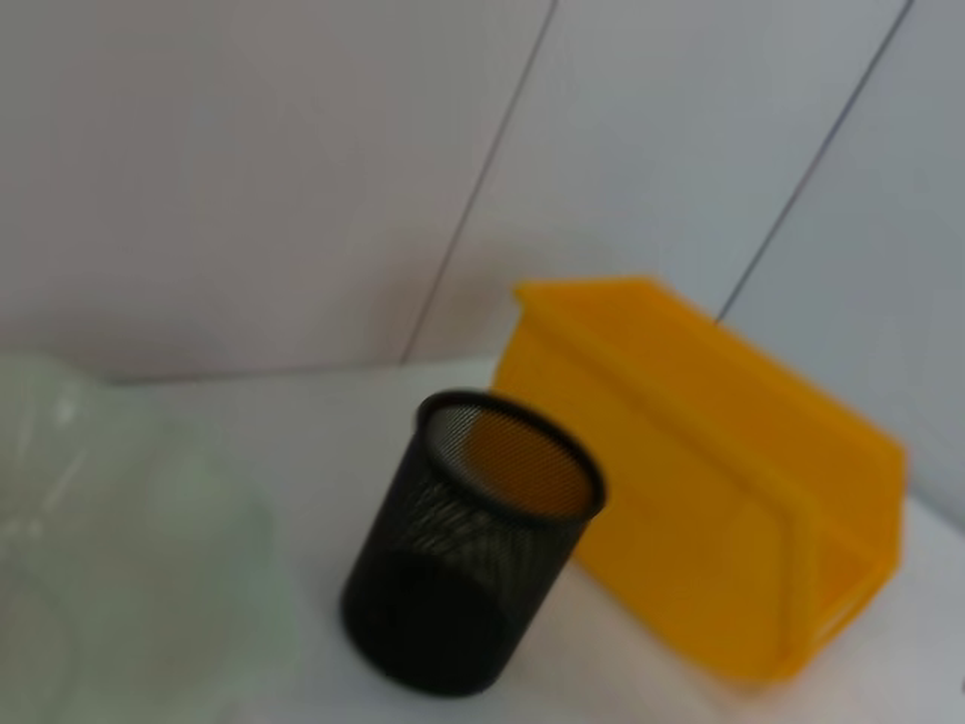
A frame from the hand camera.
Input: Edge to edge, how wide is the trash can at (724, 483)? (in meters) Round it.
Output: 0.26 meters
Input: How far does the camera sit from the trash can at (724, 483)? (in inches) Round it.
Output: 19 inches
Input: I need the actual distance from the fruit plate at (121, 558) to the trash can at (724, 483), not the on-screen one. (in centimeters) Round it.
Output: 29 centimeters
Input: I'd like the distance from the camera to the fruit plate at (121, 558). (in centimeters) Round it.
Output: 39 centimeters
